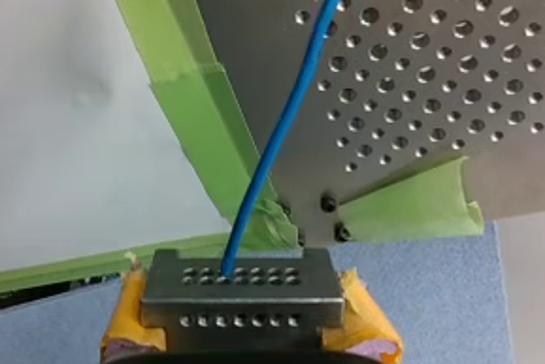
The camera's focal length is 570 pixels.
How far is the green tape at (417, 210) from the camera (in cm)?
35.0
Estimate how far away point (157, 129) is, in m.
0.341
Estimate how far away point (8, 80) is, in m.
0.334
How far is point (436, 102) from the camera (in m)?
0.309
